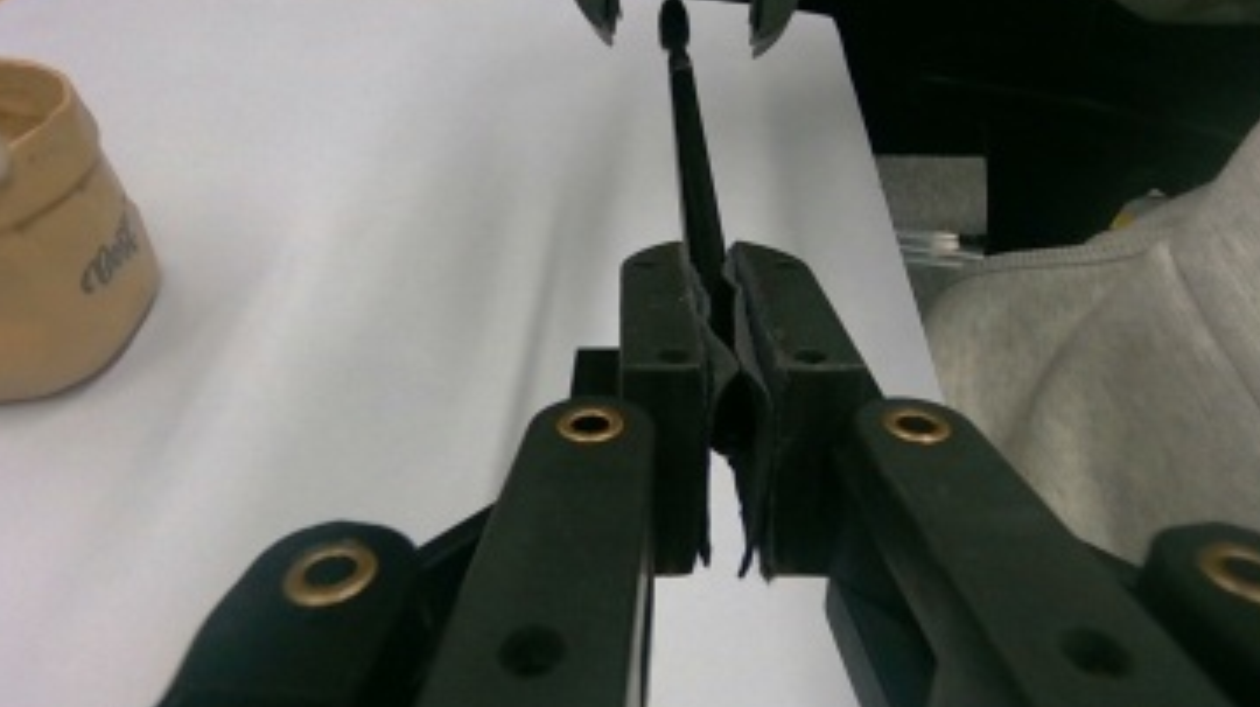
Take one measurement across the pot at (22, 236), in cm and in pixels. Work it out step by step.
True span ≈ 10.6 cm
Edges: (36, 64), (36, 397)
Span in pixels = 397 - 64 = 333 px
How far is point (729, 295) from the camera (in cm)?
11.8
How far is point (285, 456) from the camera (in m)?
0.23
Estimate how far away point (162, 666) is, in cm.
18.8
